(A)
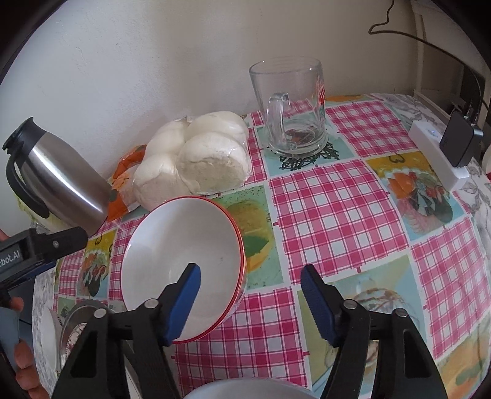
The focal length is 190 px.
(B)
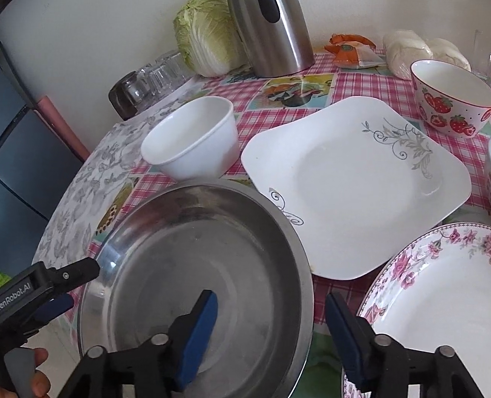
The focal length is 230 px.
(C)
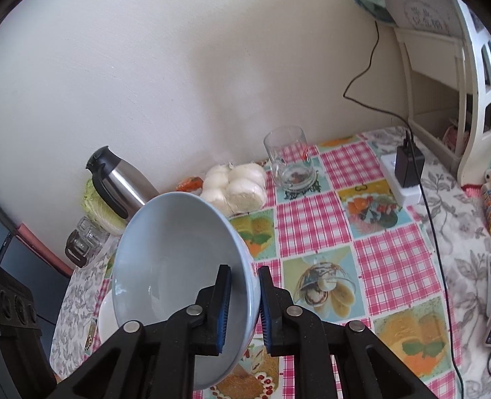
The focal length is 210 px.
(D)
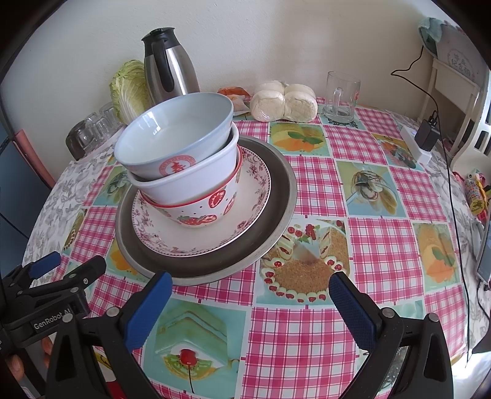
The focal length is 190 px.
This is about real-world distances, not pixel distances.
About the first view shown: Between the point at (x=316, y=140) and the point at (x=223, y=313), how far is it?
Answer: 0.21 metres
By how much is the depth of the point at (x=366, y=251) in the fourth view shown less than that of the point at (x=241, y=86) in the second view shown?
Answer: 0.19 metres
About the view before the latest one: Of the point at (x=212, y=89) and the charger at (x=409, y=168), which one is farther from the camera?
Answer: the point at (x=212, y=89)
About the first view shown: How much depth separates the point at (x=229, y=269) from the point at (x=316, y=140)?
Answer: 0.05 metres
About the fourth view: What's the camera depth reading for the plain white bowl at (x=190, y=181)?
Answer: 0.14 metres
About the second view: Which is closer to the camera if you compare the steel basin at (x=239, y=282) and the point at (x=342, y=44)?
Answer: the steel basin at (x=239, y=282)
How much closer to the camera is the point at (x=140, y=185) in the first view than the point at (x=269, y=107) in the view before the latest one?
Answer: 0.31 metres
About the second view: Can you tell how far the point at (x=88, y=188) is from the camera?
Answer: 0.42 metres
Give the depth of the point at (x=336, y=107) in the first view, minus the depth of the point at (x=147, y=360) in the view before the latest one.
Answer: 0.20 metres
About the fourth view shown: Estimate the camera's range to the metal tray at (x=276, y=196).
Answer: 0.20 metres
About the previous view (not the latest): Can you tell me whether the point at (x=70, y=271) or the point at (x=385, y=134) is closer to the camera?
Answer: the point at (x=385, y=134)
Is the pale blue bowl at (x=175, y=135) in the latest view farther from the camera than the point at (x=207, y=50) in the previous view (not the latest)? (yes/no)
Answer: no
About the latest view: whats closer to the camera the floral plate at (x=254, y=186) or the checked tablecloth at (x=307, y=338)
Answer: the checked tablecloth
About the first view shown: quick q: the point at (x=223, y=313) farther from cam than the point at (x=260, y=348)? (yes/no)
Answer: no
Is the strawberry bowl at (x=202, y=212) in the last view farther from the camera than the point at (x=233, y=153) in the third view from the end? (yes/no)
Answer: no
